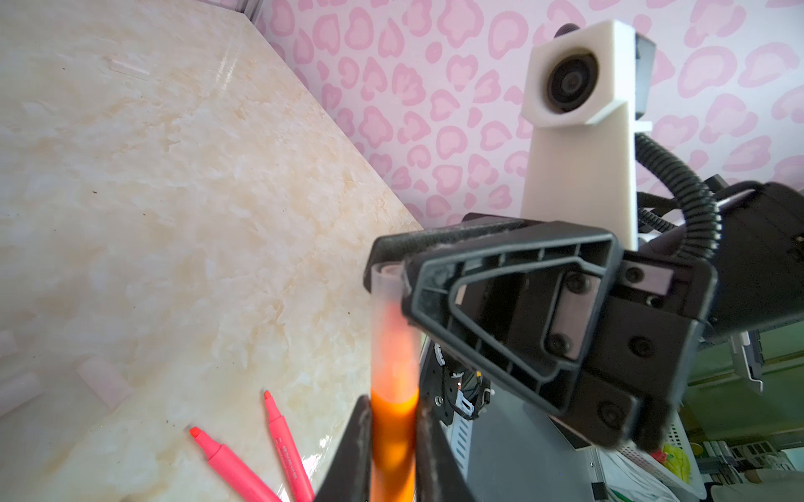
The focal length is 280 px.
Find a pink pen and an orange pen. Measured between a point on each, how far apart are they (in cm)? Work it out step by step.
Pink pen: pixel (227, 464), depth ≈ 22.2 cm
Orange pen: pixel (395, 339), depth ≈ 7.8 cm
Gap across the image ≈ 18.9 cm
Depth gap = 22.2 - 7.8 = 14.4 cm
Total distance = sqrt(gap across the image^2 + depth gap^2) = sqrt(18.9^2 + 14.4^2) = 23.8 cm
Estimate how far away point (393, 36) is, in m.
0.587
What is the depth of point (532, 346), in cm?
10.7
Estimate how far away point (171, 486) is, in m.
0.204
